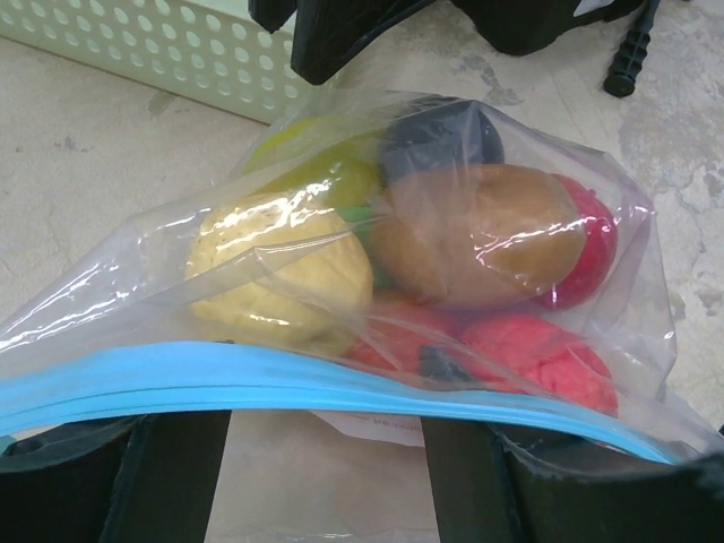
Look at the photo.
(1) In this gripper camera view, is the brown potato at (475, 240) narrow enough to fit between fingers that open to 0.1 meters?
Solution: Yes
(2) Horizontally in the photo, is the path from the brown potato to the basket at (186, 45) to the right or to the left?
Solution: left
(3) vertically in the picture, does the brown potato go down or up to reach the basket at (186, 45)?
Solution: up
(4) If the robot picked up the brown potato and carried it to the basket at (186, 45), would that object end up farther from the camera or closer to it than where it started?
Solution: farther
